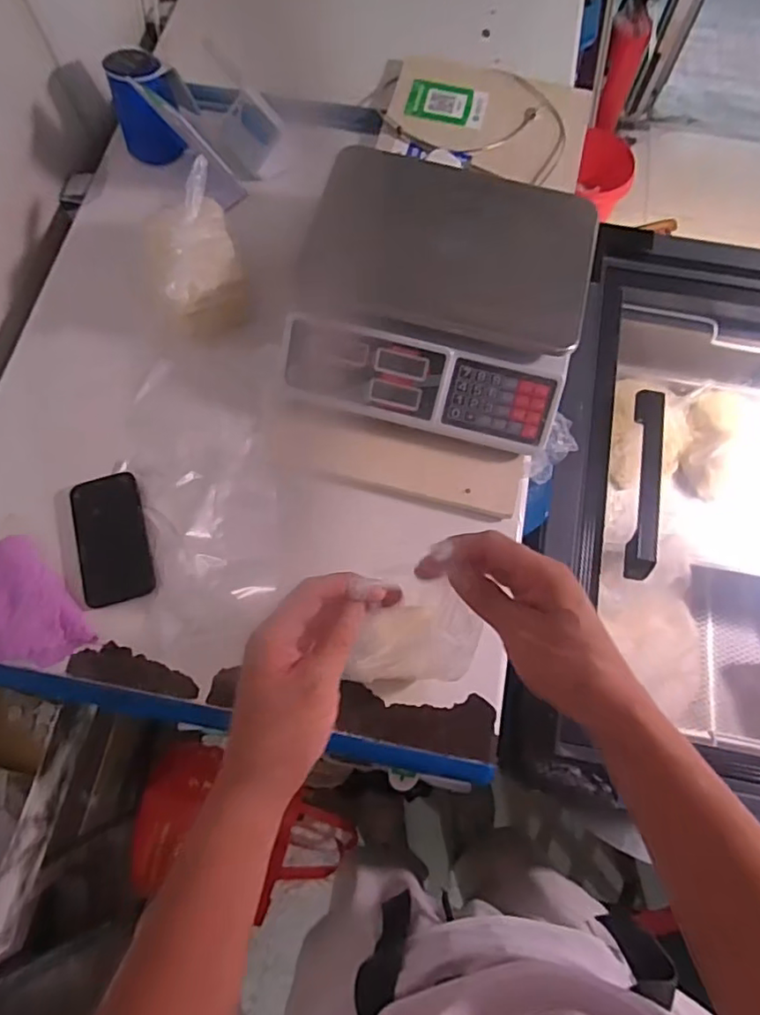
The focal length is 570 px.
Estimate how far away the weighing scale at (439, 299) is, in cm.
67.6
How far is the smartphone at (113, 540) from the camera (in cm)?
65.5
